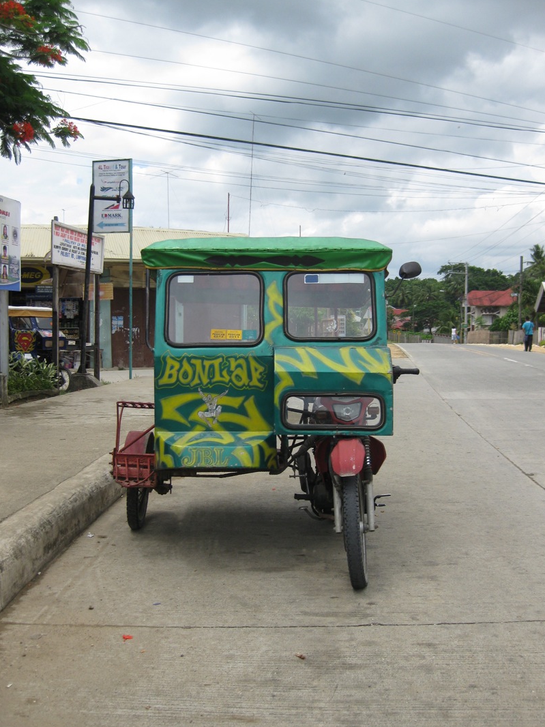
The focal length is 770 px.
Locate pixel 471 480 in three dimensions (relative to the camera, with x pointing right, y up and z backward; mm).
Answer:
(2163, -1271, -8379)

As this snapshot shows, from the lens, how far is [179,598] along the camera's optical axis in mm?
4796

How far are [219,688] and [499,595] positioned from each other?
203 cm

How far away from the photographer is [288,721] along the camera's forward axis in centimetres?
331

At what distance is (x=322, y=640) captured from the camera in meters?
4.13

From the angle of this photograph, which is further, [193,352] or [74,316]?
[74,316]

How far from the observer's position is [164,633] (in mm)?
4265

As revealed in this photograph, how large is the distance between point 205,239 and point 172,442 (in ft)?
5.05

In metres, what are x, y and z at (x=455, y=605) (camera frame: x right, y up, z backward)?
(1.09, -1.45, -4.60)

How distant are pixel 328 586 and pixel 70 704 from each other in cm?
196

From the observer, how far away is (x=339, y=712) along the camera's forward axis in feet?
11.1

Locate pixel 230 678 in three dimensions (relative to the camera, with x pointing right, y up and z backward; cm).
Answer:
(-20, -152, -372)

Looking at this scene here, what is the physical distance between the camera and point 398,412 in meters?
14.3

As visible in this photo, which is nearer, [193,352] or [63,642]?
[63,642]

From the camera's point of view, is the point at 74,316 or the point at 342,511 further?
the point at 74,316

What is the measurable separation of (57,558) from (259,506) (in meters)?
2.13

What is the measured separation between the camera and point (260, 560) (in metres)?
5.55

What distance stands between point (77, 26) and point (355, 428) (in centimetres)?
720

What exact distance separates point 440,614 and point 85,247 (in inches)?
572

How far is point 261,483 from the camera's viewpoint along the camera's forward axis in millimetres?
8290

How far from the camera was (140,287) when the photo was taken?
1079 inches

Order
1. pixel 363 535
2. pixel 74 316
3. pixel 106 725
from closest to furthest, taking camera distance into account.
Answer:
pixel 106 725 → pixel 363 535 → pixel 74 316

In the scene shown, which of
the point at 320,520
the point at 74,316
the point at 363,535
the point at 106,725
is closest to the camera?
the point at 106,725
